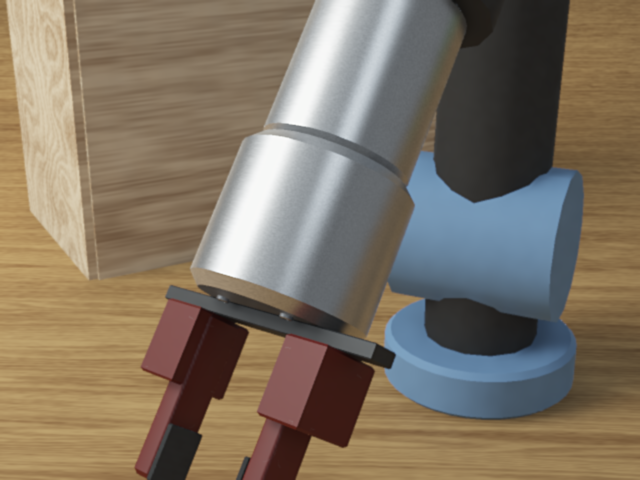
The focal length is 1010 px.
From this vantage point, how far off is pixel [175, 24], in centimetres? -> 84.8cm
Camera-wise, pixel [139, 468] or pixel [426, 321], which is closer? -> pixel [139, 468]
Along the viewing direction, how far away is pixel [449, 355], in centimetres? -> 68.5cm
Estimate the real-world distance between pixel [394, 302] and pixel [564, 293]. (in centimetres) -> 18.8cm
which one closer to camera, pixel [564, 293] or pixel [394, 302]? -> pixel [564, 293]
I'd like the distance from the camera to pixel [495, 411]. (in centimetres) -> 66.8cm
